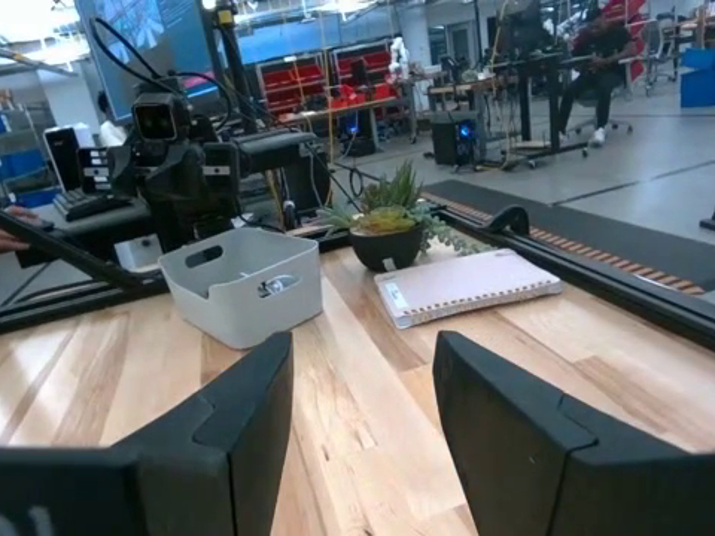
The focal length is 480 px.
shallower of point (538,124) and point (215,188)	point (215,188)
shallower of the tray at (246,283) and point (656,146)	the tray at (246,283)
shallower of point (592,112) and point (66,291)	point (66,291)
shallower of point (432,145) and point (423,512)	point (423,512)
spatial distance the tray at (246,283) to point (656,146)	5.6 m
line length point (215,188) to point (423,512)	0.4 m
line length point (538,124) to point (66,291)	5.6 m
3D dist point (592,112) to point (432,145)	1.8 m
